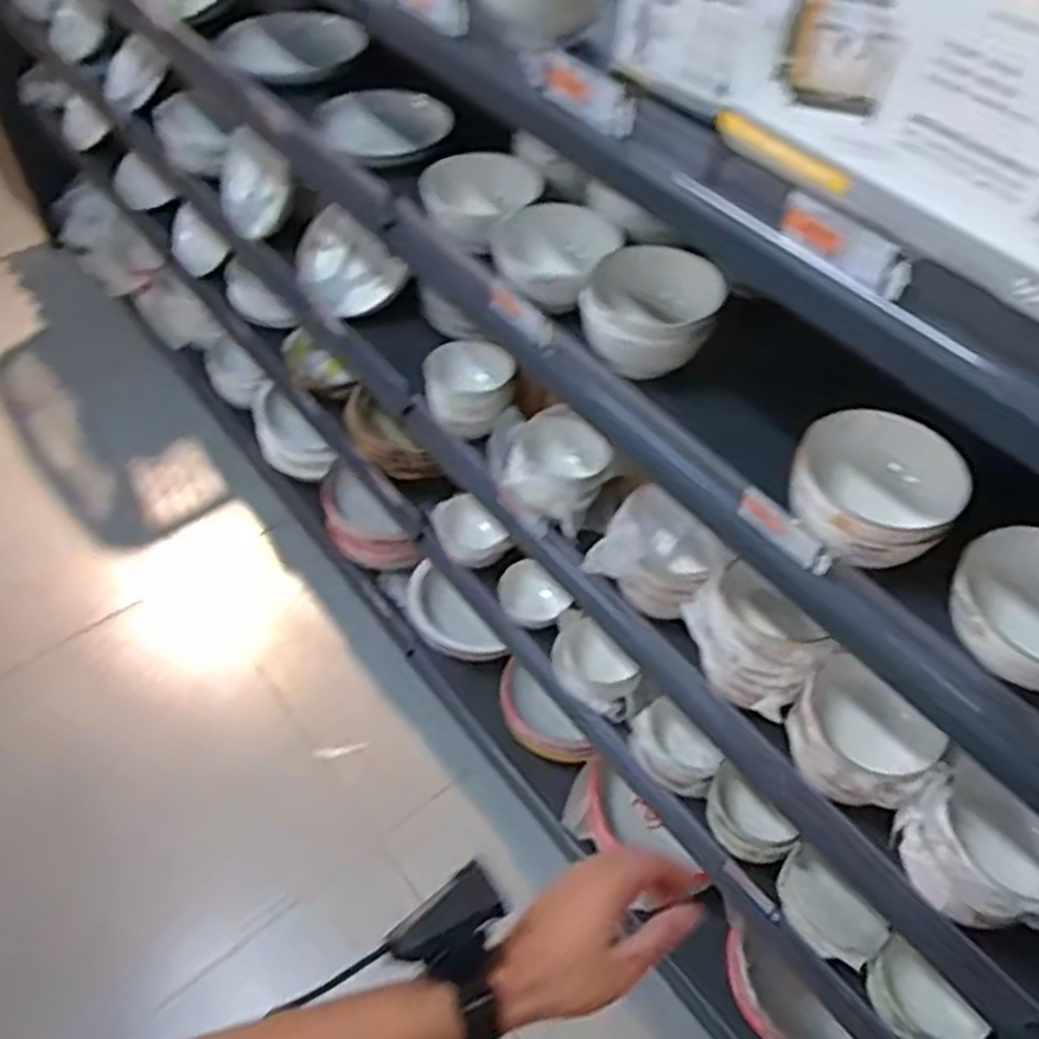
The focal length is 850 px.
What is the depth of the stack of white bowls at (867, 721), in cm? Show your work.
Opposite edges: (801, 690), (916, 790)
Actual size ≈ 15.1 cm
Size in the image = √((916 − 801)² + (790 − 690)²) = 152 px
Depth = focal length × actual size ÷ size in the image = 850 × 15.1 ÷ 152 = 84.4 cm
